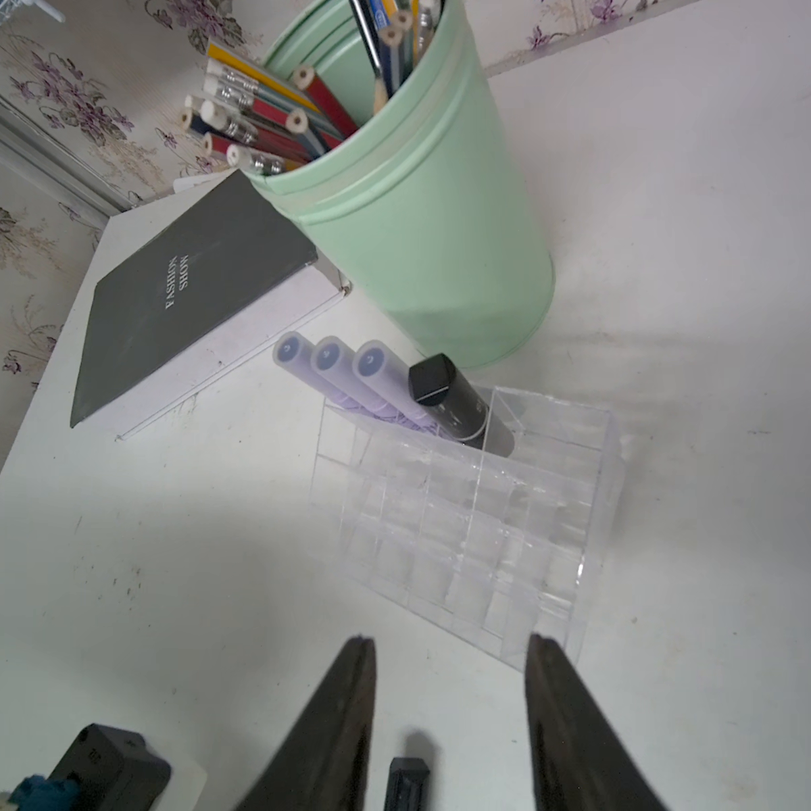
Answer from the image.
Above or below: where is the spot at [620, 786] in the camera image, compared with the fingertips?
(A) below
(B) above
A
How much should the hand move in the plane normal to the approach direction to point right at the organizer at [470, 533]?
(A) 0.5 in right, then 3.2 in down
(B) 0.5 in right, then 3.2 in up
A
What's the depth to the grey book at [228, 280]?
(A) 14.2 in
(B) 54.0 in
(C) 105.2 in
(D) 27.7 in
A
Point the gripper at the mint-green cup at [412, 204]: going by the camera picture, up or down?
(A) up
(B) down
A
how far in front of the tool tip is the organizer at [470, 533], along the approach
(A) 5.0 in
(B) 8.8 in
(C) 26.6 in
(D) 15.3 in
A
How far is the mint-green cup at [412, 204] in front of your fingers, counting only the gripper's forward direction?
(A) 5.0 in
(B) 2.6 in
A
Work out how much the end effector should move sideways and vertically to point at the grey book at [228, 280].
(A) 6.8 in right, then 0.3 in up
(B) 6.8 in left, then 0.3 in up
B
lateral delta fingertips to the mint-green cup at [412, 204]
0.5 in left
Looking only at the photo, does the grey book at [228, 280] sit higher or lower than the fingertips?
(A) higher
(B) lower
A
